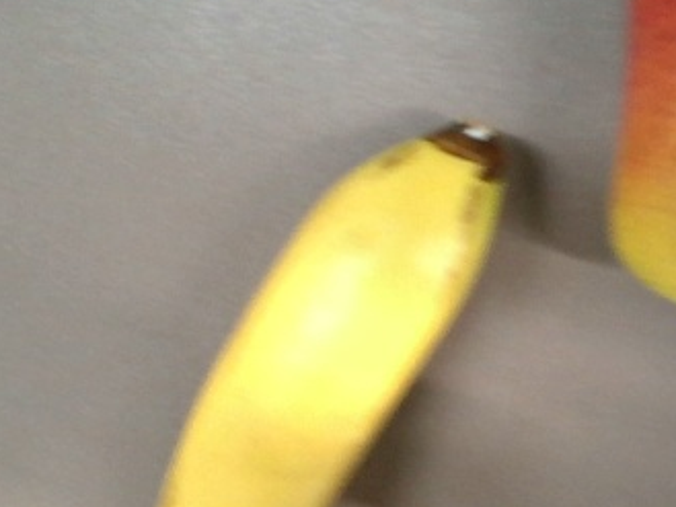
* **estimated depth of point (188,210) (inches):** 7.6
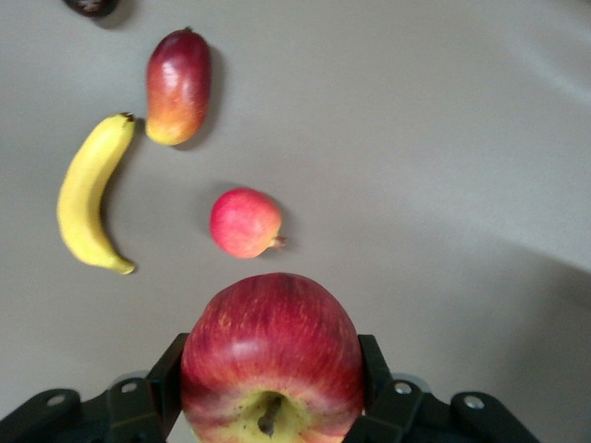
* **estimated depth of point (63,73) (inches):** 16.3
